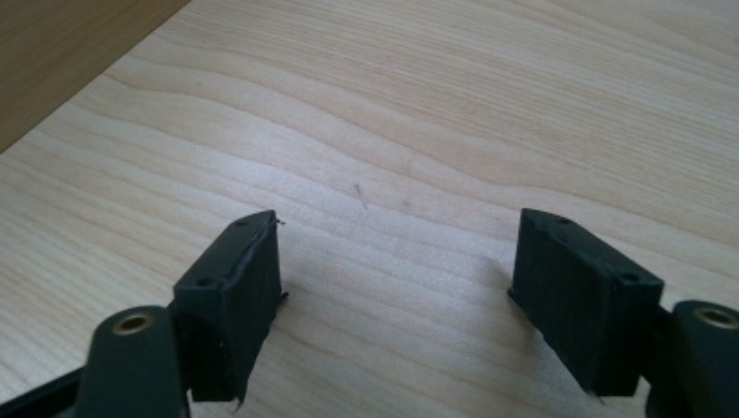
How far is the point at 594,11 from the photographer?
17.1 centimetres

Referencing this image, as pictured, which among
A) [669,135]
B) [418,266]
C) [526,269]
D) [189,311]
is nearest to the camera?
[189,311]

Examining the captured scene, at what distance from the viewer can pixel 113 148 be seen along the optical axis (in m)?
0.129

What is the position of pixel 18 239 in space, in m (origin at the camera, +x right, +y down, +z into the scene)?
(-0.102, 0.009, 0.111)

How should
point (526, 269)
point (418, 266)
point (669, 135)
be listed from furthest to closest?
point (669, 135)
point (418, 266)
point (526, 269)

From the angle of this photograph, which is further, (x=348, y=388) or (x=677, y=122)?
(x=677, y=122)

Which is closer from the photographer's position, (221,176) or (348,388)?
(348,388)

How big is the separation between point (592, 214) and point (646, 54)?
8.6 centimetres

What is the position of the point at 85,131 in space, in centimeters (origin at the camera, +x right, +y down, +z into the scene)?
(-9.8, -2.7, 13.2)

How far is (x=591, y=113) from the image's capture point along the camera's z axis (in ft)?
0.459

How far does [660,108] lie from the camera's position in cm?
14.2

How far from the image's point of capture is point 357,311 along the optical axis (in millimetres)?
103

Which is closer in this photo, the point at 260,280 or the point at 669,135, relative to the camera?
the point at 260,280

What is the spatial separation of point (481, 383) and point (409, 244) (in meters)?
0.040

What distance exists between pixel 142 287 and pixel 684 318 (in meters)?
0.118

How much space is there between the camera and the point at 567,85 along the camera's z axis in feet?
0.483

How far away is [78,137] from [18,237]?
0.126ft

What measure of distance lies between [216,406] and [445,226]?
74 millimetres

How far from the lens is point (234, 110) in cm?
13.8

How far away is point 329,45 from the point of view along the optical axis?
15.7cm

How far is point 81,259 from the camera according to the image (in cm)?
10.9

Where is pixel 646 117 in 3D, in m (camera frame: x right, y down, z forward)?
(0.099, -0.033, 0.139)
